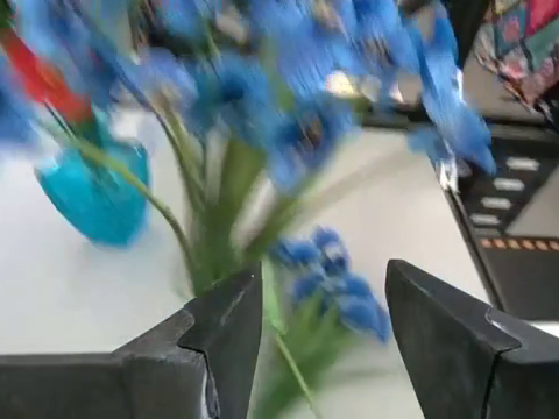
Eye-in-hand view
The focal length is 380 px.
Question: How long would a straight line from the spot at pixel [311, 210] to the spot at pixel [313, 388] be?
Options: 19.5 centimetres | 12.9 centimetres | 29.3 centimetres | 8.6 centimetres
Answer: 19.5 centimetres

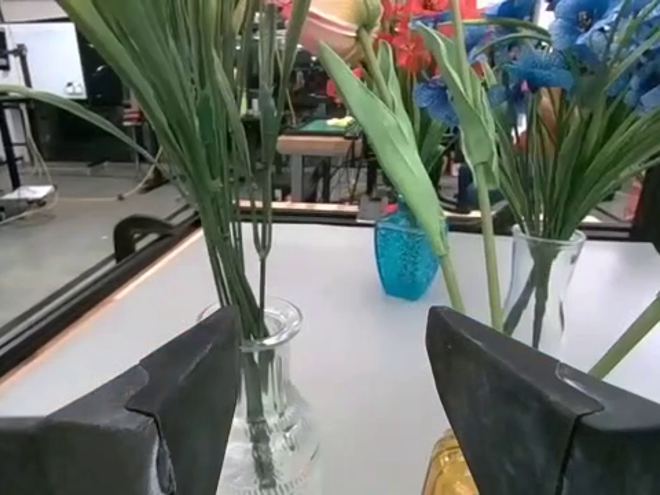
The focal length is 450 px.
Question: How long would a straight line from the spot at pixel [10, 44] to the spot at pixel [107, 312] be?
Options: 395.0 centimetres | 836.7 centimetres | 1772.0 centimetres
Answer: 395.0 centimetres

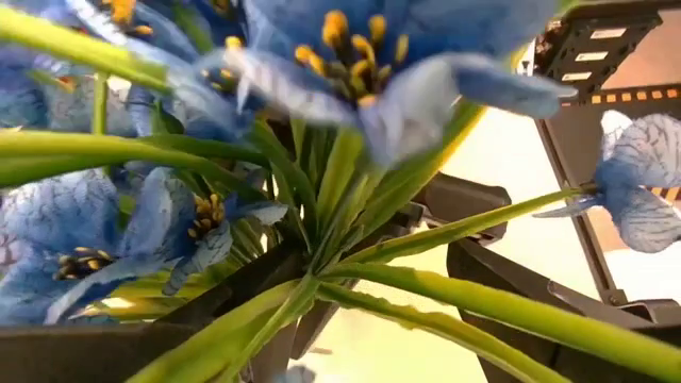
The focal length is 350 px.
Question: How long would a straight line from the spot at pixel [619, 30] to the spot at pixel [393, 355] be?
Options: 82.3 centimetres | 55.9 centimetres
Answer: 55.9 centimetres

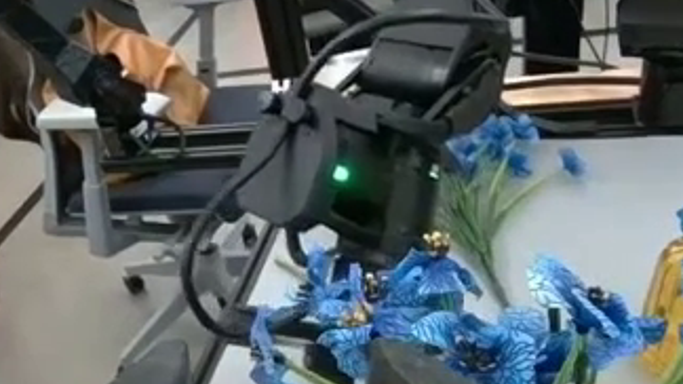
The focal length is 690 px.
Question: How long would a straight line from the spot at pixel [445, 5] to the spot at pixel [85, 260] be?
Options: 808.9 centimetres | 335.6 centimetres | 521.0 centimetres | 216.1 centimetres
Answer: 216.1 centimetres

